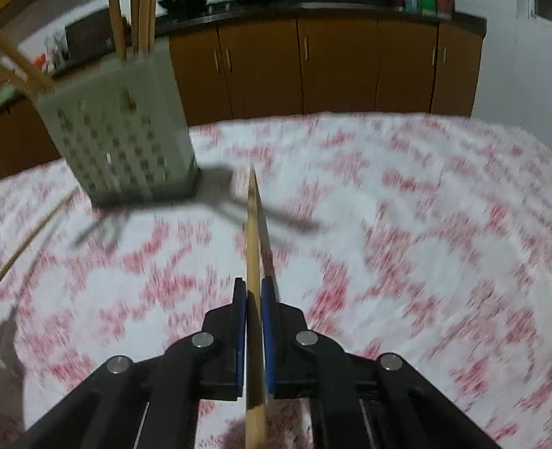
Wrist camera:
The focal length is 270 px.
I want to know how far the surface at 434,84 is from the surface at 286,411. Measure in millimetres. 1733 millimetres
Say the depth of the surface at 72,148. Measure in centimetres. 20.2 centimetres
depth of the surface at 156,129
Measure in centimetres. 20.3 centimetres
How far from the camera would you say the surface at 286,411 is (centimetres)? 12.6 centimetres
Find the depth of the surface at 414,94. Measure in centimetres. 131.3 centimetres
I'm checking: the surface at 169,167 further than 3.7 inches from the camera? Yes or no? yes
